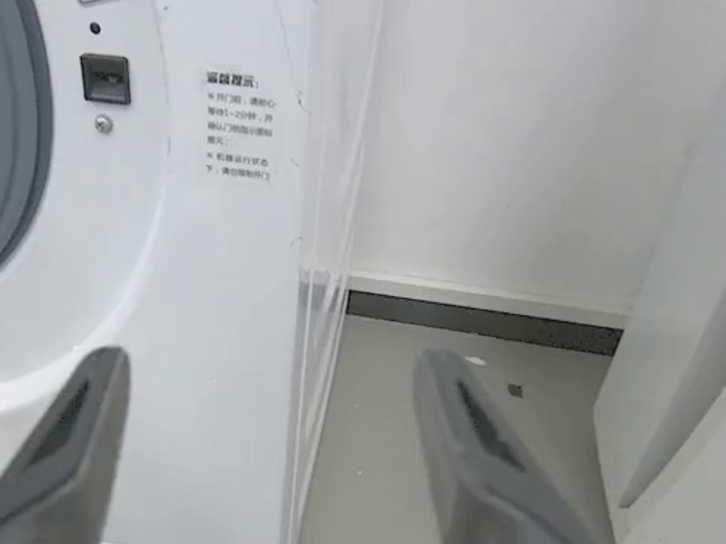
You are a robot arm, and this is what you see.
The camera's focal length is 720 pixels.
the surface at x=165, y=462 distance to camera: 17.2 inches
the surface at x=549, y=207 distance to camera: 35.4 inches
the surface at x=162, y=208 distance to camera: 13.5 inches
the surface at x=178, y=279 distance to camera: 14.2 inches
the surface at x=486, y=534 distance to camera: 3.4 inches
